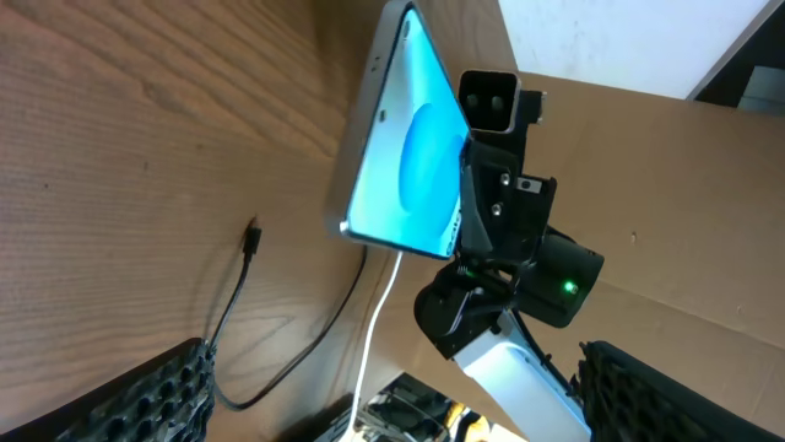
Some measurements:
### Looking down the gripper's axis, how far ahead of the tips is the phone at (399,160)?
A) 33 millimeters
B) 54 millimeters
B) 54 millimeters

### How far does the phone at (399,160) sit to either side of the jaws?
Right 2 millimeters

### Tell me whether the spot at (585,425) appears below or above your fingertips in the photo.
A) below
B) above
A) below

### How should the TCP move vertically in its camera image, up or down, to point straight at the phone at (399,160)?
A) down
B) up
B) up

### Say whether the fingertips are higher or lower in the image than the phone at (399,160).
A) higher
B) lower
B) lower

